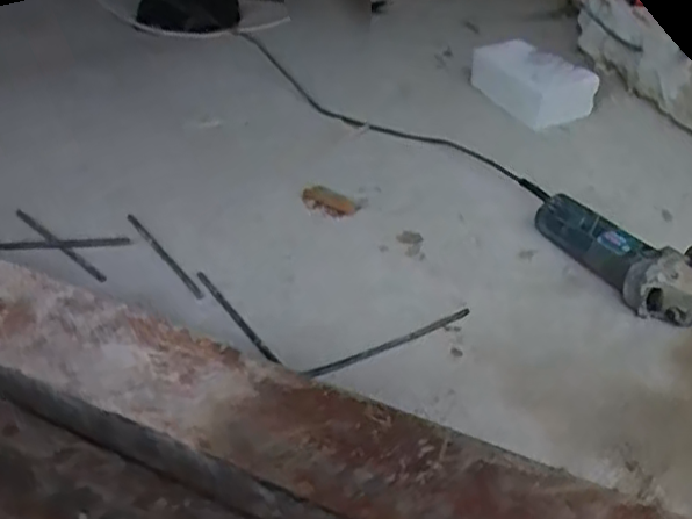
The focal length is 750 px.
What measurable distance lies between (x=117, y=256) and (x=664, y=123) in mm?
874

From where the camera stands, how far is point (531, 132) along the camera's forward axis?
1198mm

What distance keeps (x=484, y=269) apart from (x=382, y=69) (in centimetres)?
59.9

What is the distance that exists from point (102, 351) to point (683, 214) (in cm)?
78.6

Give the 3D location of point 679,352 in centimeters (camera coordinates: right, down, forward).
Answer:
(36.7, 10.2, 81.8)

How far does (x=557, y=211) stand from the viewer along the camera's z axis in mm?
952

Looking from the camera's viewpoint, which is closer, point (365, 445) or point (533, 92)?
point (365, 445)

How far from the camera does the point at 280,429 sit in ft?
2.035

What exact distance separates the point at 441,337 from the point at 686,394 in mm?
262

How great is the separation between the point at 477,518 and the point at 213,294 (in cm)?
44.2

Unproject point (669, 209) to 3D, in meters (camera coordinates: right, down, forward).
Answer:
(0.453, -0.070, 1.043)

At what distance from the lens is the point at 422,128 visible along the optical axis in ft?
4.048

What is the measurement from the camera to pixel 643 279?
0.836 metres

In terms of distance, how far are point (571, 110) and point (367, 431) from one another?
2.560 feet

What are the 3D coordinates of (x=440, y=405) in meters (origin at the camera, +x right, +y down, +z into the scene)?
(0.098, 0.151, 0.768)

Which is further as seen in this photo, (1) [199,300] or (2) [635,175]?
(2) [635,175]

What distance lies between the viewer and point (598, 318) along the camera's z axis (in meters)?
0.869

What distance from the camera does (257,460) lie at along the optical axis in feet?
1.953

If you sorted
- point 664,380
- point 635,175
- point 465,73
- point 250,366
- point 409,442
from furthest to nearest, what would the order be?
point 465,73 → point 635,175 → point 664,380 → point 250,366 → point 409,442

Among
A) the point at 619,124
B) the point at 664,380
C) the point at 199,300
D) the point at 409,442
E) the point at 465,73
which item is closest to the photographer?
the point at 409,442

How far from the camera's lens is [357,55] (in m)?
1.421

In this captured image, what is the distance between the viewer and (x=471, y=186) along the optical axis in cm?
105.7

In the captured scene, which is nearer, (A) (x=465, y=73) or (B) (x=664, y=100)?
(B) (x=664, y=100)
